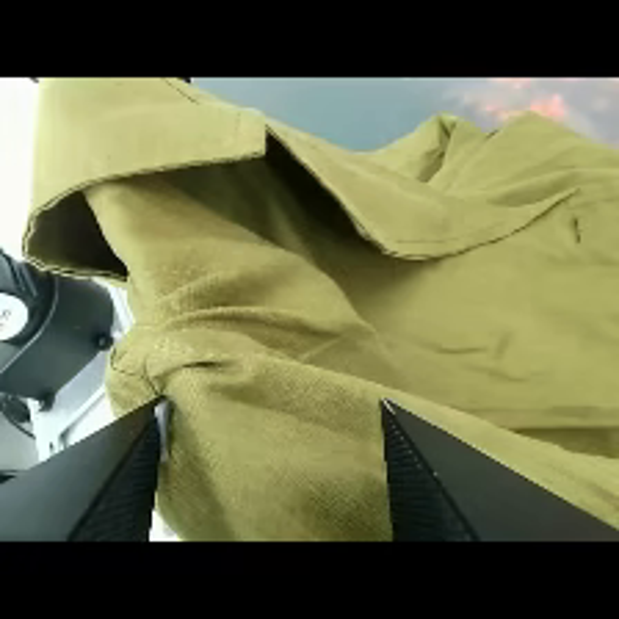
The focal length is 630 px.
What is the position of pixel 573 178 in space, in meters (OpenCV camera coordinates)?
(0.183, -0.099, 0.381)

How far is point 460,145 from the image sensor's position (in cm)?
44.7

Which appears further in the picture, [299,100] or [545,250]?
[299,100]

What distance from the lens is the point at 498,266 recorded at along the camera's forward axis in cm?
36.0

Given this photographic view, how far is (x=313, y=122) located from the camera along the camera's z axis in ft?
1.887

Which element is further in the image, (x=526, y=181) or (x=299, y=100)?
(x=299, y=100)

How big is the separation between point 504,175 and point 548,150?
29mm

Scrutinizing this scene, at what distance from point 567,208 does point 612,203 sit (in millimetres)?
23

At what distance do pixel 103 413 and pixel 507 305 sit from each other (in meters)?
0.448

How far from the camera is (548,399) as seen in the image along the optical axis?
317mm

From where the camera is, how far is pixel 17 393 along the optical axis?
69.6 centimetres

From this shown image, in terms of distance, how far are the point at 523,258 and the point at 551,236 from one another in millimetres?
24

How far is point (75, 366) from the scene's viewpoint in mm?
702

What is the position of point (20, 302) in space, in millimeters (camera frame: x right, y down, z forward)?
(-245, -40, 628)

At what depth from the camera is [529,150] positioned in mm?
410

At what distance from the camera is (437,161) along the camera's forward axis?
455 mm

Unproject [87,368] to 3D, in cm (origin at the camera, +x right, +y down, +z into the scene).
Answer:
(-20.1, 2.9, 70.4)

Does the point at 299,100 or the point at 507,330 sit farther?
the point at 299,100

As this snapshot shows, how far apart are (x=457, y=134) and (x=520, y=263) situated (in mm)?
138

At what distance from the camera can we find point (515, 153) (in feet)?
1.358

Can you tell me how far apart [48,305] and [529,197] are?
0.468 meters
